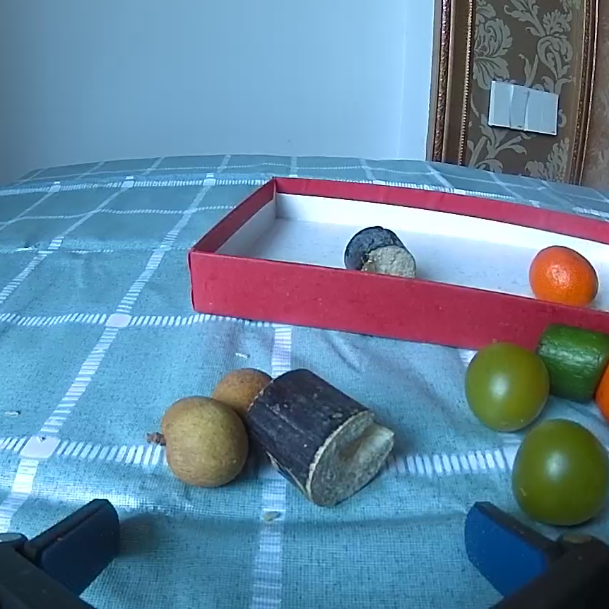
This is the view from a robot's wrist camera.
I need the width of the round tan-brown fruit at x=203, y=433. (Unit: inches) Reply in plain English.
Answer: The true width of the round tan-brown fruit at x=203, y=433 is 1.0 inches.
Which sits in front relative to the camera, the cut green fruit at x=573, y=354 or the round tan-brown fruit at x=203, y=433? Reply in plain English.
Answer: For the cut green fruit at x=573, y=354 versus the round tan-brown fruit at x=203, y=433, closer to the camera is the round tan-brown fruit.
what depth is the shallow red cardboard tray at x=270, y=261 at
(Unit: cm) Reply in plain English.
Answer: From the viewpoint of this photo, the shallow red cardboard tray at x=270, y=261 is 24.6 centimetres away.
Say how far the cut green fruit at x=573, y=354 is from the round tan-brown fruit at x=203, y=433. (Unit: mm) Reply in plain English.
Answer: The actual distance between the cut green fruit at x=573, y=354 and the round tan-brown fruit at x=203, y=433 is close to 158 millimetres.
